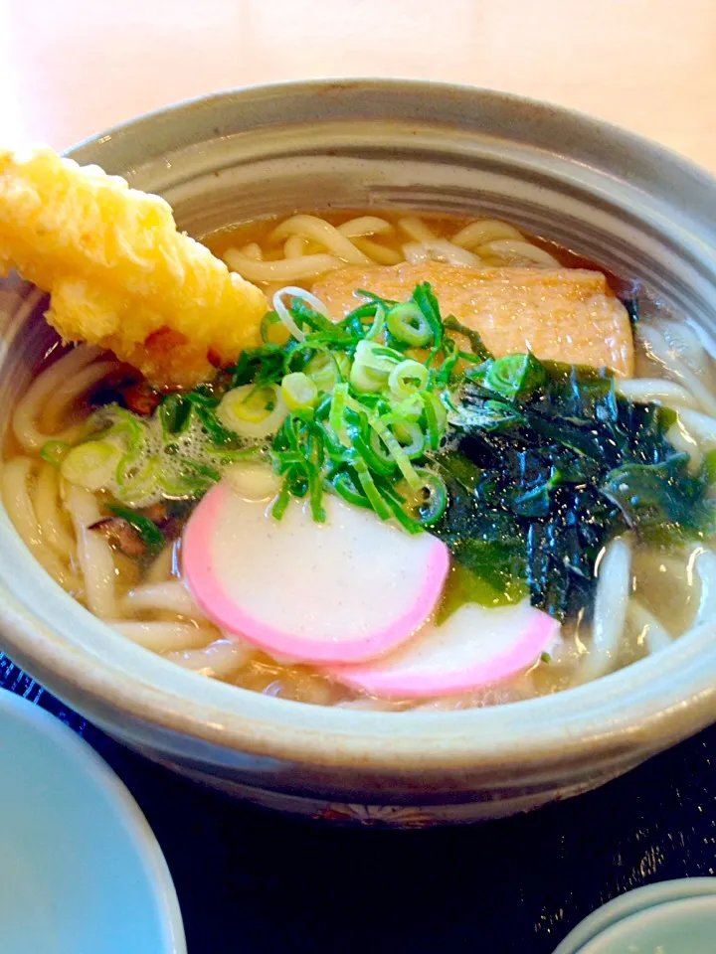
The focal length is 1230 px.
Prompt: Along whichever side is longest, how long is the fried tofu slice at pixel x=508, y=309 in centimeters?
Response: 7.8 cm

